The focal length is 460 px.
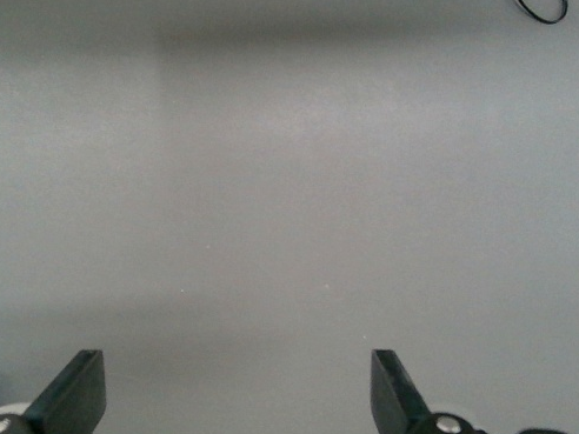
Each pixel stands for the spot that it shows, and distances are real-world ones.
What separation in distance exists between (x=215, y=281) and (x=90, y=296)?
17.1 centimetres

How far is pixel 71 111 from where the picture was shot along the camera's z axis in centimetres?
57.1

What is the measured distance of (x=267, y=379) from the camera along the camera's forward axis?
0.633 metres

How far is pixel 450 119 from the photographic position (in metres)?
0.622

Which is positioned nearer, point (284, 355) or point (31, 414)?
point (31, 414)

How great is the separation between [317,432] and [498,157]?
0.454 metres

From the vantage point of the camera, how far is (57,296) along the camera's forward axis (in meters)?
0.594

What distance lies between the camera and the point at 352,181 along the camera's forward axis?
0.619 metres

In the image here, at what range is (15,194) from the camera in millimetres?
574

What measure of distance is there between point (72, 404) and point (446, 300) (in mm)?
597

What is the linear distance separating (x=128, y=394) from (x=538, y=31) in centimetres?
74.1

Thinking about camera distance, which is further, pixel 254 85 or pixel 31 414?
pixel 254 85

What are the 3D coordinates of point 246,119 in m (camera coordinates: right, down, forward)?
(-0.057, -0.129, 0.597)

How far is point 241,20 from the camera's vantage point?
0.583m

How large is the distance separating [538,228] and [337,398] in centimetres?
36.4

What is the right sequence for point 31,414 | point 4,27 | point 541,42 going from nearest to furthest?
point 31,414 < point 4,27 < point 541,42

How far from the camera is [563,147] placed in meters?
0.640

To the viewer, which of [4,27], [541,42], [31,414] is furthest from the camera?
[541,42]

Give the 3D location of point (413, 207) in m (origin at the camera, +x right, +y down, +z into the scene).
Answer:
(0.168, -0.013, 0.631)

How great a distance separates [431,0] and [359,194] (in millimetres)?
272

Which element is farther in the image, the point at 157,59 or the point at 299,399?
the point at 299,399

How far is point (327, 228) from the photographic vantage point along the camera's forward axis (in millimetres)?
622

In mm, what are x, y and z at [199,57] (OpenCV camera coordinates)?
(-117, -209, 582)
